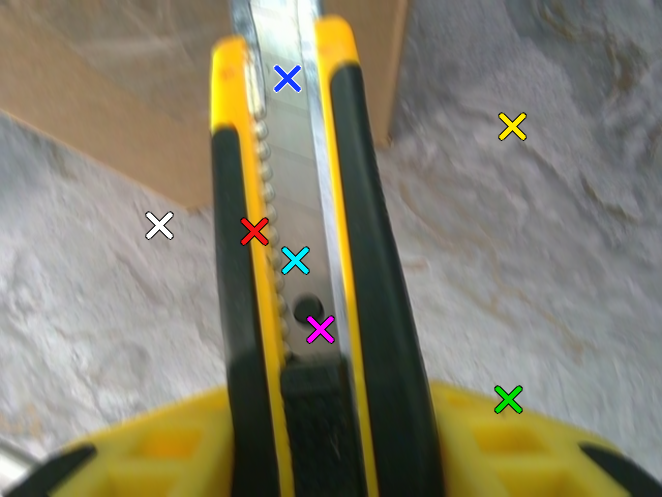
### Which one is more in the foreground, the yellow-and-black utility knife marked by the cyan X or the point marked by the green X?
The yellow-and-black utility knife marked by the cyan X.

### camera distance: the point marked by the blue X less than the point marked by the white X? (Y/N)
Y.

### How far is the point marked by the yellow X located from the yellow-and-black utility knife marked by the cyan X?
0.214 meters.

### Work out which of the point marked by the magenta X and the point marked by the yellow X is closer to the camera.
The point marked by the magenta X.

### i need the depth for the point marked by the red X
0.073 meters.

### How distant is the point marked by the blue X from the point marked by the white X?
0.204 meters.

